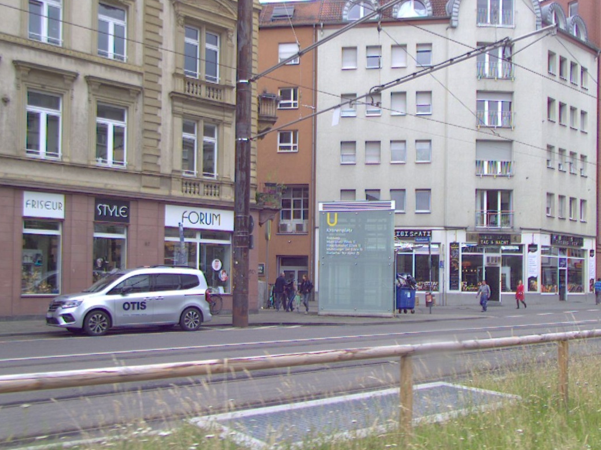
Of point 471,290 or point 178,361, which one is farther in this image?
point 471,290

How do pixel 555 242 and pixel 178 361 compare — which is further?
pixel 555 242

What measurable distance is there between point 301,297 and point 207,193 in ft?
19.0

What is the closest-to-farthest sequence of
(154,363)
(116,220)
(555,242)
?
(154,363), (116,220), (555,242)

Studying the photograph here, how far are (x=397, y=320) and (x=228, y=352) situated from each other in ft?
34.8

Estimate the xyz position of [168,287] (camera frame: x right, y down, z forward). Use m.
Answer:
(-3.71, 1.70, 15.83)

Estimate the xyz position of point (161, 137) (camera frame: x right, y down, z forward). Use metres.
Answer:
(-5.10, -3.05, 20.96)

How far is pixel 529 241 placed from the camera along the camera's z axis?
35.7 meters

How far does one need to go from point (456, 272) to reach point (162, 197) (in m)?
20.8

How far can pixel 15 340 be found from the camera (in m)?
12.1

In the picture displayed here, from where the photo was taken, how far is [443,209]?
116 ft

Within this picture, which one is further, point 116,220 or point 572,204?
point 572,204

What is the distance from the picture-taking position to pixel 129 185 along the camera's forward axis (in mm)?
20108

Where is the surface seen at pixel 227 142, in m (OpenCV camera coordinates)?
(-2.89, -3.08, 22.66)

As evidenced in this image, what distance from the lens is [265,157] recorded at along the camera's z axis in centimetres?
3756

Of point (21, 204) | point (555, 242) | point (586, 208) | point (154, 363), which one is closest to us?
point (154, 363)

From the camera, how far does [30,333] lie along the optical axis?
46.0 ft

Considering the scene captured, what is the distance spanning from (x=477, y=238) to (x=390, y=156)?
907 centimetres

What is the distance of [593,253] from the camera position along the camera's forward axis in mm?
41240

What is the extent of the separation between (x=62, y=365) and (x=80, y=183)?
37.4ft

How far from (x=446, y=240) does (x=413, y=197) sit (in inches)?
131

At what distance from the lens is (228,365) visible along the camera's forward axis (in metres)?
8.81

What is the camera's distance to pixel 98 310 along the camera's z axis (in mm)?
14493
